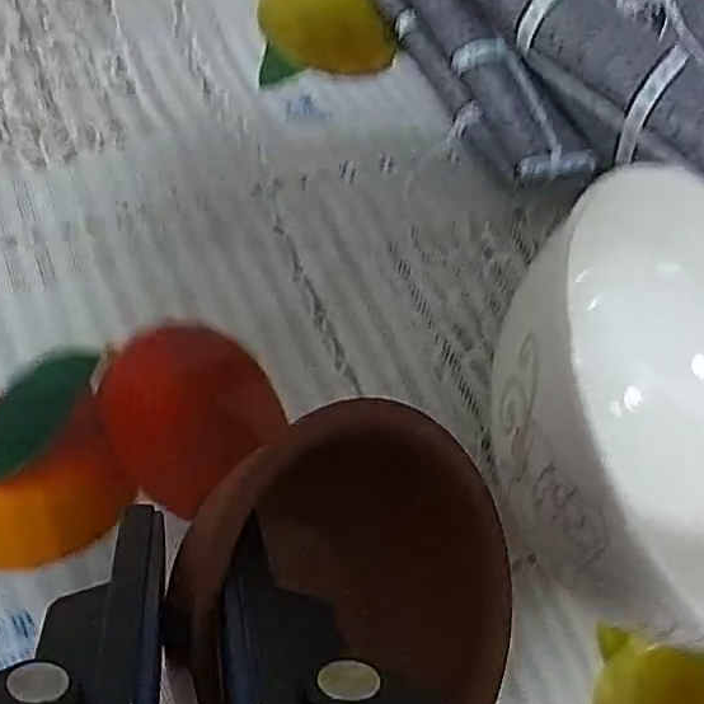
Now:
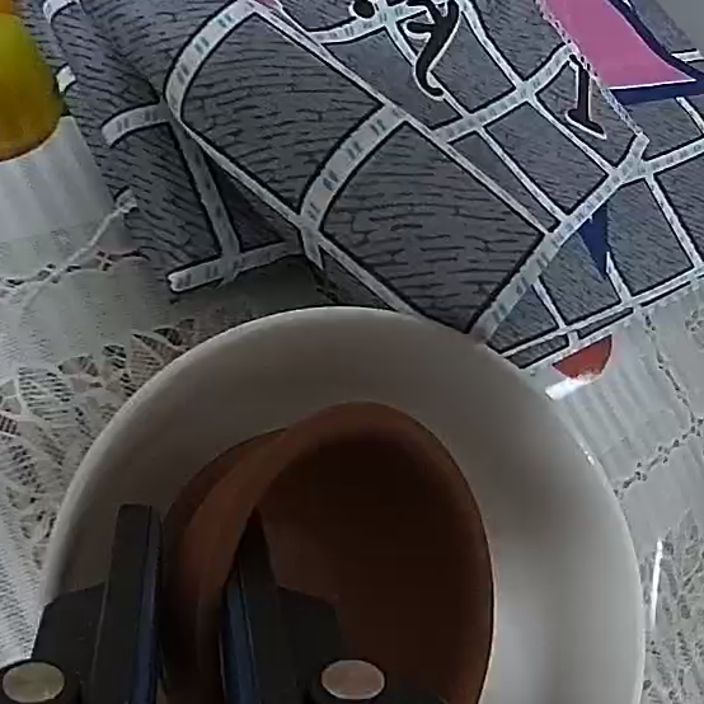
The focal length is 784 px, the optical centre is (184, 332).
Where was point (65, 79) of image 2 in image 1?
[405, 22]
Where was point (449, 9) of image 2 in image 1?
[660, 6]
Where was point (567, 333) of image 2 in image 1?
out of view
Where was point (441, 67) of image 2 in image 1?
hidden
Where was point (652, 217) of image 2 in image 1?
out of view
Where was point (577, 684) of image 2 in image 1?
out of view
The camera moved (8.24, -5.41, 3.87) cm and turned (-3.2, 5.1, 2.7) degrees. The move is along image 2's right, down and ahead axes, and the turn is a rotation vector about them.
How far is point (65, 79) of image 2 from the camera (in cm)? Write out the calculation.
Match in image 1: (405, 22)
Lens distortion: too large to triangulate
Depth by eye ≈ 21.1 cm
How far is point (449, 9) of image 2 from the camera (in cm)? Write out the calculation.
Match in image 1: (660, 6)
Lens distortion: too large to triangulate
Depth by eye ≈ 23.8 cm
